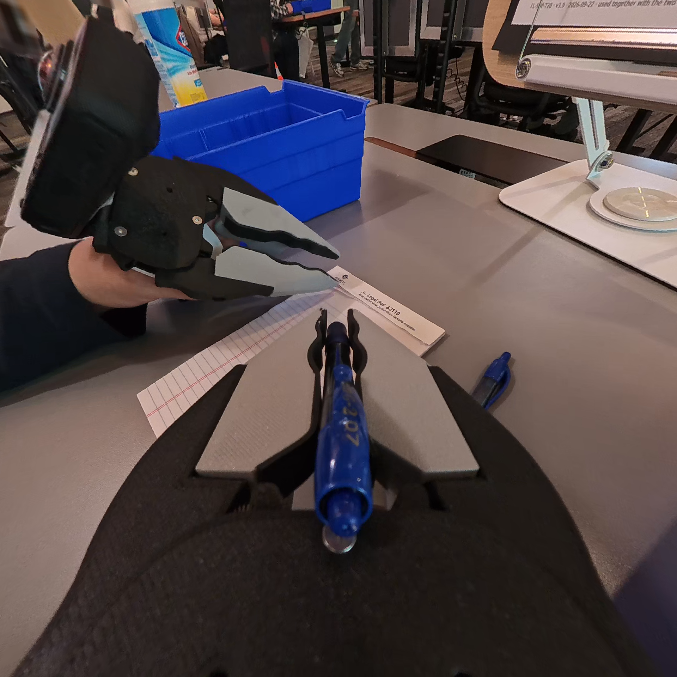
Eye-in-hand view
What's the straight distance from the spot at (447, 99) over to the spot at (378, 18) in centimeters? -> Looks like 273.3 centimetres.
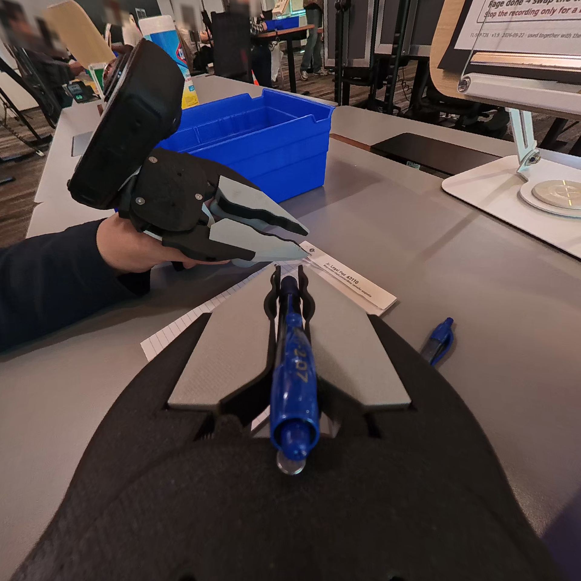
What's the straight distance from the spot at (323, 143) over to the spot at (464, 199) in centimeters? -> Looks like 19.9 centimetres.
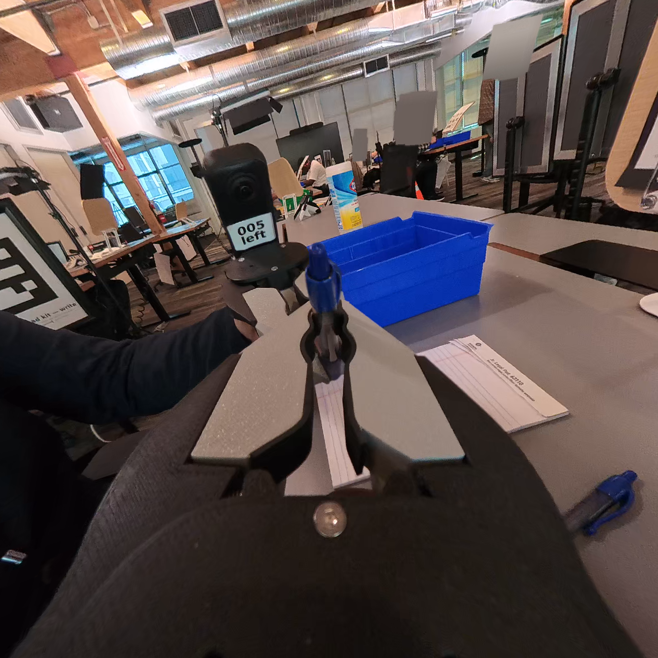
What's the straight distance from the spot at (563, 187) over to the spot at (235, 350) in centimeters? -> Looks like 292.9 centimetres.
